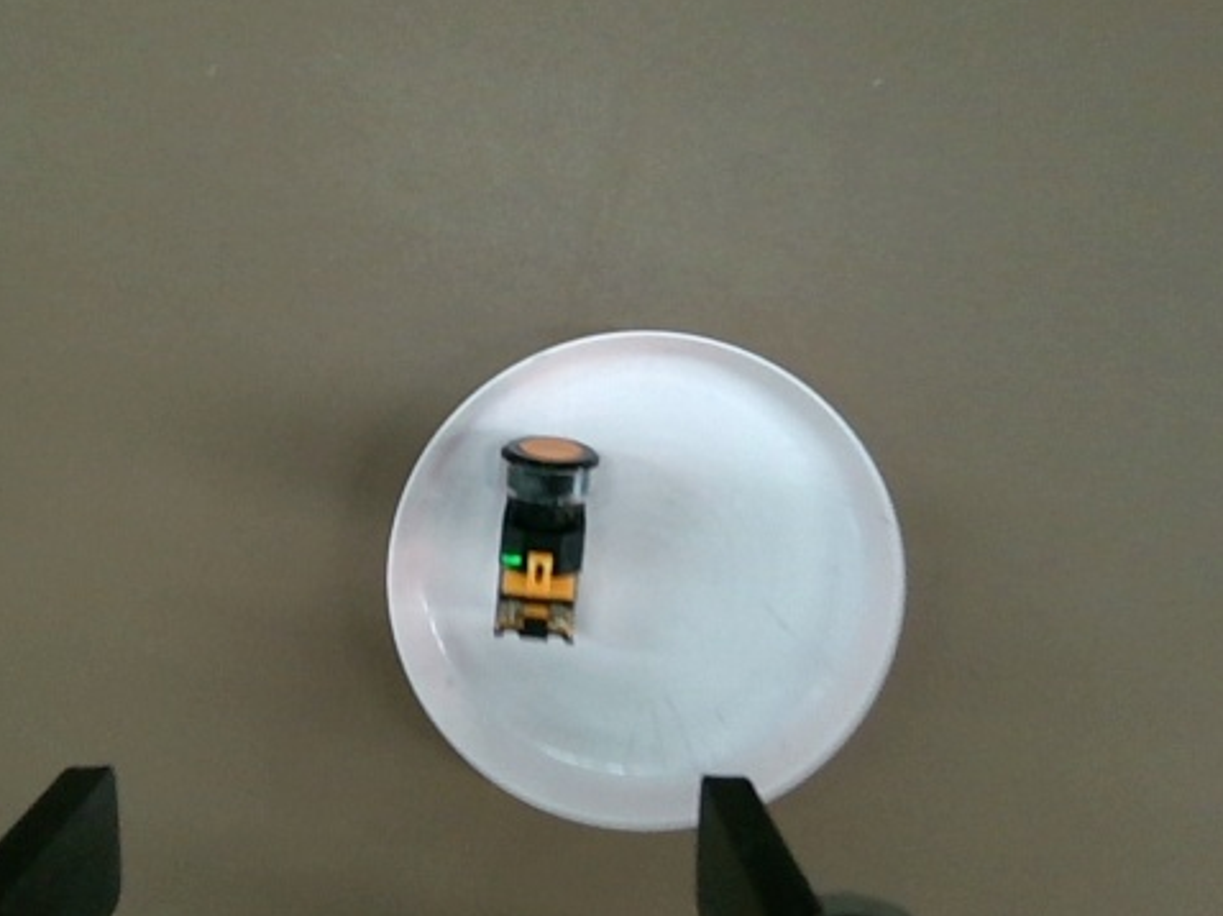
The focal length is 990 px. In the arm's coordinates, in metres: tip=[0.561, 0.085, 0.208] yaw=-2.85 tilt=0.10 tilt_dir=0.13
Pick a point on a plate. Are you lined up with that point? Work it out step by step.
Plate: at (740, 582)
Spot straight below the gripper: (502, 553)
Error right in the picture ~ 0.086 m
Error up in the picture ~ -0.014 m
Picture right, in the arm's axes = (cos(yaw), sin(yaw)) = (cos(-2.85), sin(-2.85)) = (-0.958, -0.287)
Picture up, in the arm's axes = (-sin(yaw), cos(yaw)) = (0.287, -0.958)
Move = error right * picture right + error up * picture up = 0.086 * (-0.958, -0.287) + (-0.014) * (0.287, -0.958) = (-0.086, -0.011) m
Goal = tip + move = (0.561, 0.085) + (-0.086, -0.011) = (0.475, 0.074) m
Length of the move = sqrt((-0.086)**2 + (-0.011)**2) = 0.087 m
Lined up (within 0.02 m)? 0.087 >= 0.02, so no
